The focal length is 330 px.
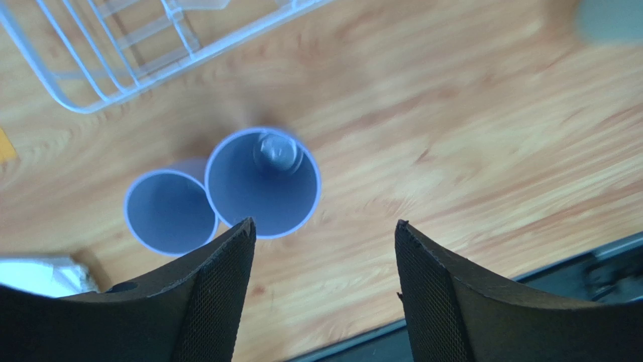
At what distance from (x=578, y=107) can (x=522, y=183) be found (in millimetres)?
104

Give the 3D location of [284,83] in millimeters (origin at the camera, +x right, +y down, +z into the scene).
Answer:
(-44, -108, 349)

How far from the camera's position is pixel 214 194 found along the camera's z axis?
0.836 ft

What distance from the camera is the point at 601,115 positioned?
1.232ft

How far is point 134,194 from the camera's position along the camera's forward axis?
10.83 inches

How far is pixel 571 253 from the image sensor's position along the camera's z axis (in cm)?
42.6

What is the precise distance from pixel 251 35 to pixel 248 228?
0.266 meters

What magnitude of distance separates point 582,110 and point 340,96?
28.1 cm

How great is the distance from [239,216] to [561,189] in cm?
38.6

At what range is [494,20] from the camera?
341mm

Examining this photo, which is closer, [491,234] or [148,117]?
[148,117]

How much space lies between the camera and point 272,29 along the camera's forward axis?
0.333 metres

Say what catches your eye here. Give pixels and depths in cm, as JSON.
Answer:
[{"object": "lavender cups", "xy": [261, 181], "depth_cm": 35.8}]

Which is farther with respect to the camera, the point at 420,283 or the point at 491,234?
the point at 491,234

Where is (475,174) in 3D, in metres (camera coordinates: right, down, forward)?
(0.179, -0.011, 0.389)

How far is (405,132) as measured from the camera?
0.371 meters

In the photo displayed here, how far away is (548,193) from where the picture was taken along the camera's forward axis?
15.75 inches

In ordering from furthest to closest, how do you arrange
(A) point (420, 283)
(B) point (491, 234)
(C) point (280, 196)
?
(B) point (491, 234) > (C) point (280, 196) > (A) point (420, 283)
